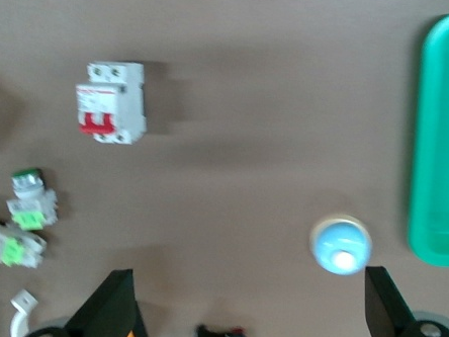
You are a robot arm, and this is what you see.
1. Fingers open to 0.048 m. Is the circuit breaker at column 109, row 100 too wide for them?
yep
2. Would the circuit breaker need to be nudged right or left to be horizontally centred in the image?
right
